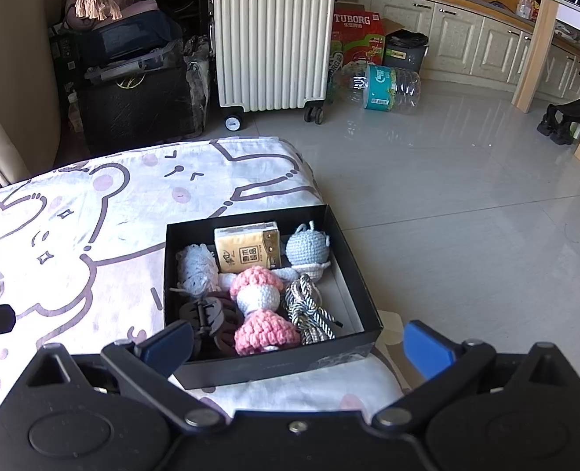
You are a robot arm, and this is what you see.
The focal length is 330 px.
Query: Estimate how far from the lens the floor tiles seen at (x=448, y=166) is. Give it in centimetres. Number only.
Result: 92.0
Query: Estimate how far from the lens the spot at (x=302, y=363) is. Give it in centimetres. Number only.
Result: 29.9
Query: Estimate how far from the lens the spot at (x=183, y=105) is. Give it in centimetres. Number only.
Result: 87.3
